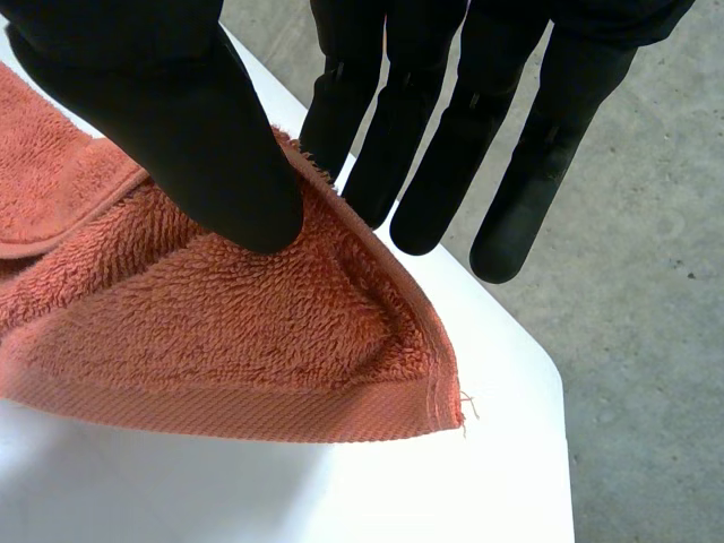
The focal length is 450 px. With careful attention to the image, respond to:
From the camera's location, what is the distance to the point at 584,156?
22.58 inches

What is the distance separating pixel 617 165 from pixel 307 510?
548 millimetres

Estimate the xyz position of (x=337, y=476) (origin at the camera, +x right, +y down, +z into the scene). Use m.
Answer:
(-0.012, 0.127, 0.269)

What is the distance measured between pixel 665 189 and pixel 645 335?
203 mm

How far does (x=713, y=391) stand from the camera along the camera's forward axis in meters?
0.608

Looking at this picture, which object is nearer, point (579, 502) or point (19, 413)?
point (19, 413)

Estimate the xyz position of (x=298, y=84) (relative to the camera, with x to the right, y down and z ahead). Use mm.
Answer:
(-92, -282, 683)

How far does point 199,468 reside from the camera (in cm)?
21.6

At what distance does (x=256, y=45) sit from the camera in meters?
0.689

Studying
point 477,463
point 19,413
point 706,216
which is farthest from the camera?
point 706,216

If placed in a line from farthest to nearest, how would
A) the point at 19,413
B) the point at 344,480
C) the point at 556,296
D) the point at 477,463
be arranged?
the point at 556,296 → the point at 477,463 → the point at 344,480 → the point at 19,413

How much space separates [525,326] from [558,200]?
19.4 cm

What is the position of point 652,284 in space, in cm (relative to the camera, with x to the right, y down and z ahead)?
(39.4, 2.2, 59.2)

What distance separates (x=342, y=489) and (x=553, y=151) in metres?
0.227

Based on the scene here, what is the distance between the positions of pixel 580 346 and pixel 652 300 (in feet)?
0.377

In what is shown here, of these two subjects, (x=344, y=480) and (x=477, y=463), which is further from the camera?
(x=477, y=463)

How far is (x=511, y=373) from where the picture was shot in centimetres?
53.7

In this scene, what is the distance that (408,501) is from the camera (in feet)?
0.961

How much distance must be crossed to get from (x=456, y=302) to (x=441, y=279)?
3.7 centimetres

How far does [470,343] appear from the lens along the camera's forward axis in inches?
20.43

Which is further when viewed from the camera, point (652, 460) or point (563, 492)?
point (652, 460)

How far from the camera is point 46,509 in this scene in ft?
0.552

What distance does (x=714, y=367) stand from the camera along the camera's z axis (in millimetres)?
597
